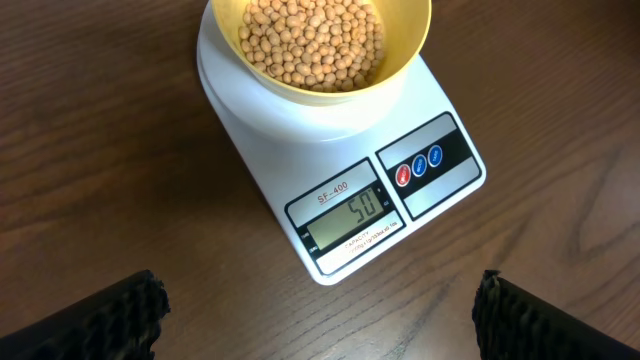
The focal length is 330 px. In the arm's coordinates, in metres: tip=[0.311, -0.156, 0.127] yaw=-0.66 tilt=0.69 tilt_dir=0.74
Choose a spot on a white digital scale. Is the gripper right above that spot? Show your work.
White digital scale: at (356, 188)
Spot straight below the gripper: (294, 270)
Gap right in the image ≈ 0.040 m
Gap up in the image ≈ 0.055 m
Image right, in the arm's axes = (cos(yaw), sin(yaw)) = (cos(-0.66), sin(-0.66)) = (0.790, -0.613)
Image up, in the arm's axes = (-sin(yaw), cos(yaw)) = (0.613, 0.790)
Move = gap right × image right + gap up × image up = 0.040 × (0.790, -0.613) + 0.055 × (0.613, 0.790) = (0.065, 0.019) m
Goal = tip + move = (0.311, -0.156) + (0.065, 0.019) = (0.376, -0.137) m
Length of the move = √(0.065² + 0.019²) = 0.068 m
Lined up (within 0.02 m)? 0.068 ≥ 0.02, so no
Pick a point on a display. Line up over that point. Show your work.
Display: at (361, 209)
Spot straight below the gripper: (294, 270)
Gap right in the image ≈ 0.044 m
Gap up in the image ≈ 0.042 m
Image right, in the arm's axes = (cos(yaw), sin(yaw)) = (cos(-0.66), sin(-0.66)) = (0.790, -0.613)
Image up, in the arm's axes = (-sin(yaw), cos(yaw)) = (0.613, 0.790)
Move = gap right × image right + gap up × image up = 0.044 × (0.790, -0.613) + 0.042 × (0.613, 0.790) = (0.061, 0.006) m
Goal = tip + move = (0.311, -0.156) + (0.061, 0.006) = (0.372, -0.150) m
Length of the move = √(0.061² + 0.006²) = 0.061 m
Lined up before moving (within 0.02 m)? 0.061 ≥ 0.02, so no
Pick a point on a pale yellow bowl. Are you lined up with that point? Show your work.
Pale yellow bowl: at (407, 35)
Spot straight below the gripper: (294, 270)
Gap right in the image ≈ 0.059 m
Gap up in the image ≈ 0.138 m
Image right, in the arm's axes = (cos(yaw), sin(yaw)) = (cos(-0.66), sin(-0.66)) = (0.790, -0.613)
Image up, in the arm's axes = (-sin(yaw), cos(yaw)) = (0.613, 0.790)
Move = gap right × image right + gap up × image up = 0.059 × (0.790, -0.613) + 0.138 × (0.613, 0.790) = (0.131, 0.073) m
Goal = tip + move = (0.311, -0.156) + (0.131, 0.073) = (0.442, -0.083) m
Length of the move = √(0.131² + 0.073²) = 0.150 m
Lined up (within 0.02 m)? 0.150 ≥ 0.02, so no
